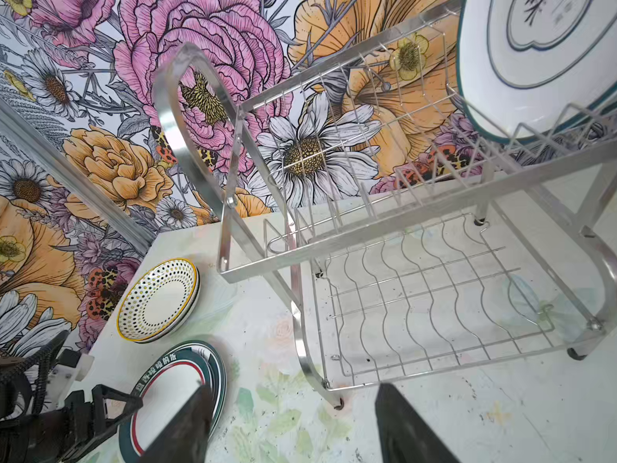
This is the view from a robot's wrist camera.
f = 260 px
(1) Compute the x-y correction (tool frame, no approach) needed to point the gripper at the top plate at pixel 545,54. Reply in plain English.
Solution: Translate 18.3 centimeters right and 11.9 centimeters up.
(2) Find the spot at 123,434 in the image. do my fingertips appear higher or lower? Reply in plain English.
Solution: In the image, the fingertips appear higher than the spot at 123,434.
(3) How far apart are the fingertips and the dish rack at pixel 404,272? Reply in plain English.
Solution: I'd put it at 43.3 centimeters.
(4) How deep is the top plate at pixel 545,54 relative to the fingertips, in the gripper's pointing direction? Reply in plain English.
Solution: That'd be 16.4 centimeters.
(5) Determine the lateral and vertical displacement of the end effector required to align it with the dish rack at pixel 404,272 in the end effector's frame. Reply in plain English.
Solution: It's 20.6 centimeters right and 16.4 centimeters down in the gripper's frame.
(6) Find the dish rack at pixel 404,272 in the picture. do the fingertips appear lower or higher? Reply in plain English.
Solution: In the picture, the fingertips appear lower than the dish rack at pixel 404,272.
